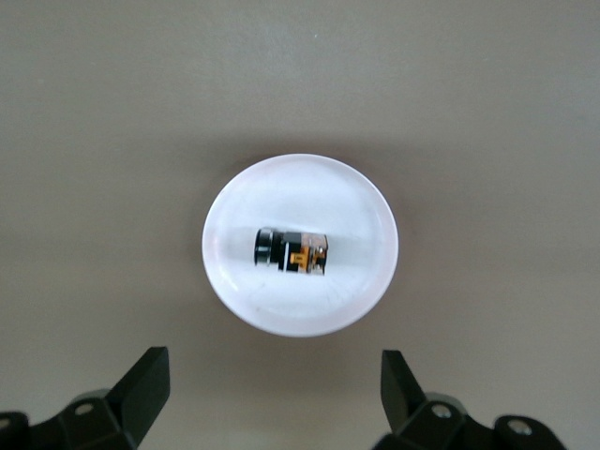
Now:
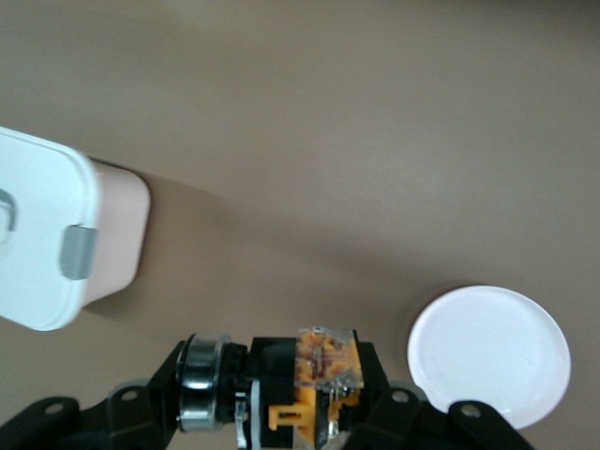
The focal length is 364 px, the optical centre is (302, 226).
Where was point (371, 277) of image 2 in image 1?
[136, 193]
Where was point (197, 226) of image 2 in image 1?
out of view
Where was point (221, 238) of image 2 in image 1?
out of view
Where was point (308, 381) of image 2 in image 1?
moved
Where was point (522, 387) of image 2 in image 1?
[357, 269]
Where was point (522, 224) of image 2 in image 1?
[303, 58]
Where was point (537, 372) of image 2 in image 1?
[369, 247]
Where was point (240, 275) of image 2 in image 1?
out of view
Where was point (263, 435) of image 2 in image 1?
moved
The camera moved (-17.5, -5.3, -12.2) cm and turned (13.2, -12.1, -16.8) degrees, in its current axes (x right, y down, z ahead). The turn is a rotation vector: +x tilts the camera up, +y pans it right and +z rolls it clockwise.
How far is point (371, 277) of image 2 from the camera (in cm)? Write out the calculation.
Match in image 1: (136, 193)
Lens distortion: small
With the camera's turn undone = (136, 193) rotated by (-13.2, 12.1, 16.8) degrees = (225, 243)
Shift in x = 225 - 371 = -146 px
Pixels from centre = 225 - 302 = -77 px
Depth = (focal length * move right - pixels from centre * move ahead) / shift = (364 * (-17.5) - (-77) * (-12.2)) / (-146) = (-6370 - 939.4) / (-146) = -7309.4 / (-146) = 50.1 cm
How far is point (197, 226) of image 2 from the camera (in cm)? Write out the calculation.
Match in image 1: out of view, so can't triangulate
Depth: about 56.3 cm
